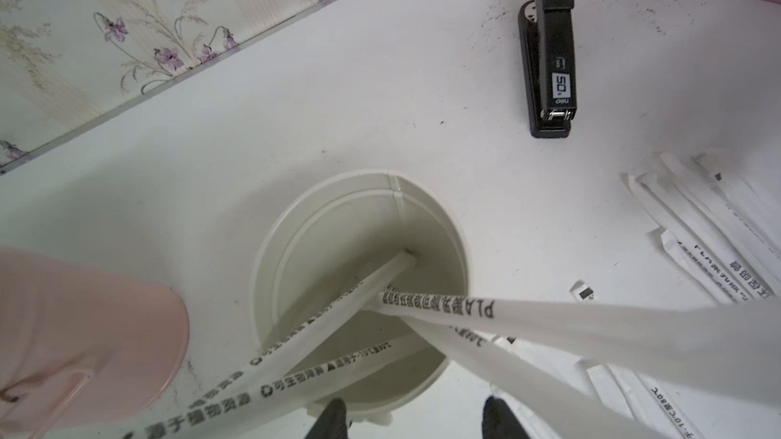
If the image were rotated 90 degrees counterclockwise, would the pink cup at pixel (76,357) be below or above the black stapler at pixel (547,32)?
below

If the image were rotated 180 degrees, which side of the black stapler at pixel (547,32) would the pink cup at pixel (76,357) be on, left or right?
right

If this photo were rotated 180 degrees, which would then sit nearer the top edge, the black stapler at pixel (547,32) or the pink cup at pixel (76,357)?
the pink cup

